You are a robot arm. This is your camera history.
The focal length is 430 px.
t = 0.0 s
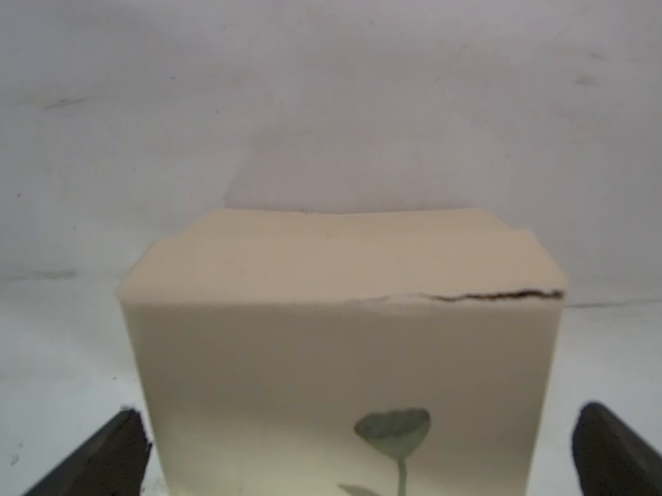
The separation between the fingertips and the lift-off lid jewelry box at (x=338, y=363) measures 0.023 metres.
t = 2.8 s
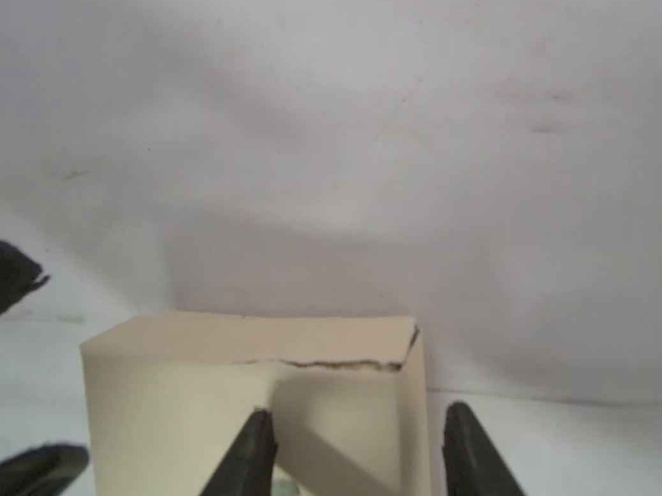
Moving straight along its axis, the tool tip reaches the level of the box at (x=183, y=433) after 0.005 metres.
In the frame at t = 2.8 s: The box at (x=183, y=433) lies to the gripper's left.
